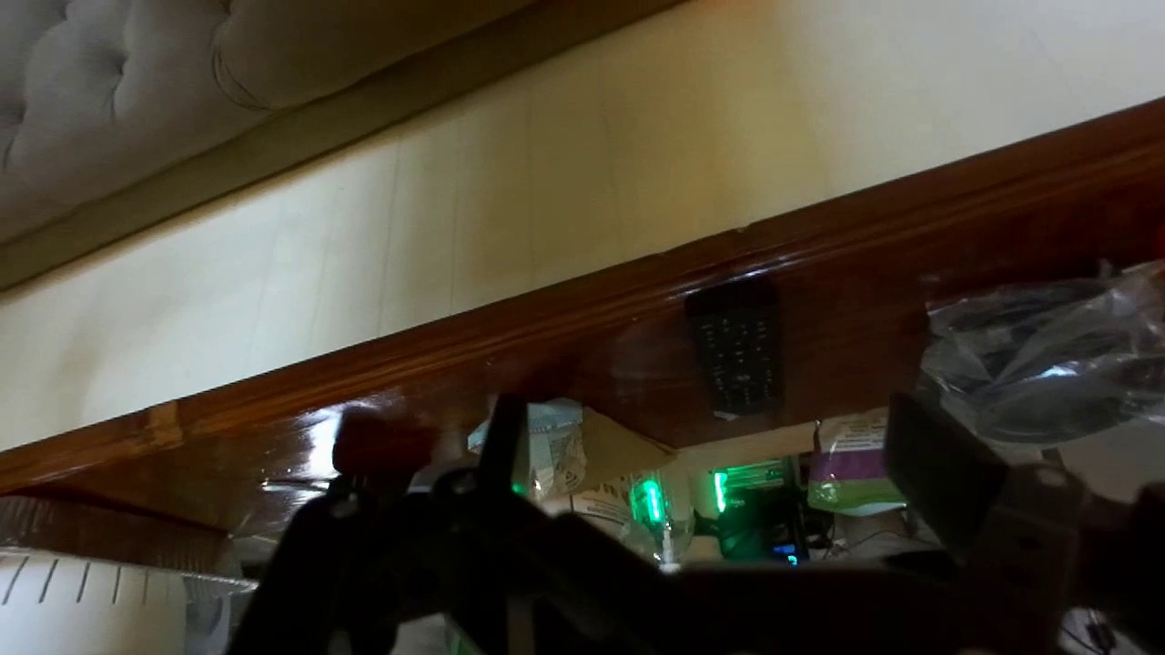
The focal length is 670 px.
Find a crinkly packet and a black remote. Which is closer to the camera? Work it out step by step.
Crinkly packet: pixel (558, 437), depth ≈ 49.8 cm
Black remote: pixel (736, 351), depth ≈ 45.1 cm
Comparison: 45.1 < 49.8
Answer: black remote
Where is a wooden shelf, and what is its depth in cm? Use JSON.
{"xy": [592, 364], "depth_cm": 48.7}
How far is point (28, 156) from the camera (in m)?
0.804
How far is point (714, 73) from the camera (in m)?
0.601
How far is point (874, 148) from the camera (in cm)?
49.8
